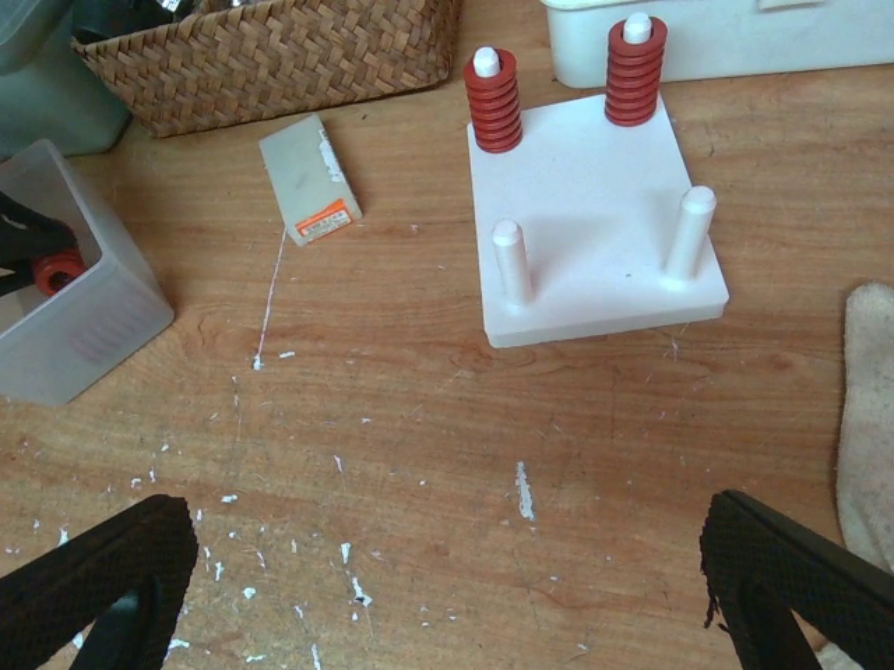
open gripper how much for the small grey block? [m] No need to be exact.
0.05 metres.

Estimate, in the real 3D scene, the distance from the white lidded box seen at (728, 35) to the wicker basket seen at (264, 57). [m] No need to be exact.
0.29 metres.

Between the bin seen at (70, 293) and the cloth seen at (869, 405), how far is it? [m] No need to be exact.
0.39 metres.

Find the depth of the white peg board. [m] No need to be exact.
0.30 metres.

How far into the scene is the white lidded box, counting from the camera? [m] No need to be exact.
0.31 metres.

